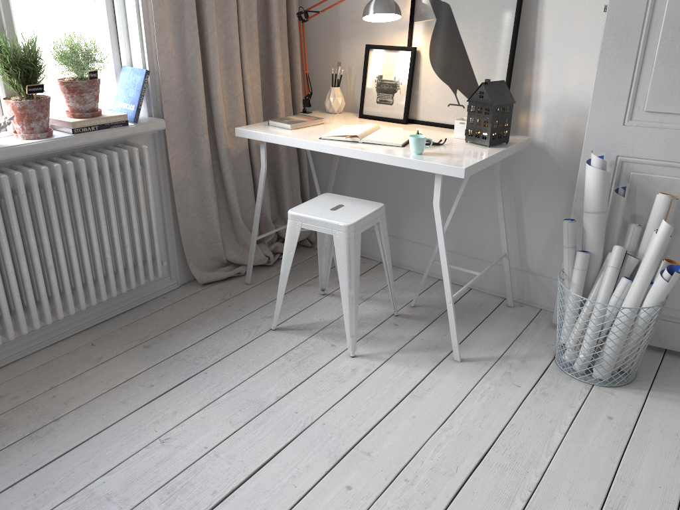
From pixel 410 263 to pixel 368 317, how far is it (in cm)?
57

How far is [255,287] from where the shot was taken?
2876 millimetres

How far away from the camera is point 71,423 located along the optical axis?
194cm

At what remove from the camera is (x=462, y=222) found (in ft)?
9.27

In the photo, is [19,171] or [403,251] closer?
[19,171]

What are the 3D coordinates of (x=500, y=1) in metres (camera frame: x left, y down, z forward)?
(-0.64, -1.00, 2.35)

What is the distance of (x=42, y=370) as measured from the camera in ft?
7.26

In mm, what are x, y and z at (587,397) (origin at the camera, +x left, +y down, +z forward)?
(-884, 516, 2104)

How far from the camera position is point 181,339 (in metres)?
2.43

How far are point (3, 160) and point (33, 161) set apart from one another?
131 mm

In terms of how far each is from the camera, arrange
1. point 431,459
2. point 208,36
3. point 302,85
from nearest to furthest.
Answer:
point 431,459 → point 208,36 → point 302,85

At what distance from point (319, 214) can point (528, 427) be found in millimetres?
1070

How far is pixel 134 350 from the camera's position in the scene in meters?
2.35

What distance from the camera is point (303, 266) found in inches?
123

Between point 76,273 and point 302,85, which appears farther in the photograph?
point 302,85

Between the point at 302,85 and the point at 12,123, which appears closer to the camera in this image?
the point at 12,123

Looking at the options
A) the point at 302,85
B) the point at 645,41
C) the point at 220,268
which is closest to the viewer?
the point at 645,41

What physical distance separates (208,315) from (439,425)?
3.85 ft

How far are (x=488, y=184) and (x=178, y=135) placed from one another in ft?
4.62

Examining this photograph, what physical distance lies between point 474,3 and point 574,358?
147 centimetres

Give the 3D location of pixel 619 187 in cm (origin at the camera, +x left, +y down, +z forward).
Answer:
(-104, -24, 220)

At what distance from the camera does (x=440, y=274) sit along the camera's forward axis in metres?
2.99

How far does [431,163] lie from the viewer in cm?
206
